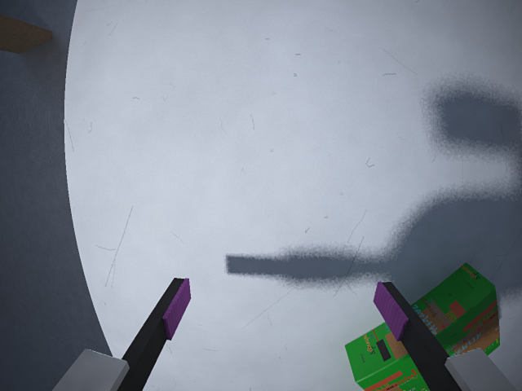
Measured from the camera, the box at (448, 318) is 11 centimetres away.
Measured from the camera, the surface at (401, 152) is 12 centimetres away.
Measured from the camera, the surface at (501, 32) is 10 centimetres away.
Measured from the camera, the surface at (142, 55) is 11 centimetres away.
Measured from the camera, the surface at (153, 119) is 12 centimetres away.
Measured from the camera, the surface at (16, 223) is 95 centimetres away.
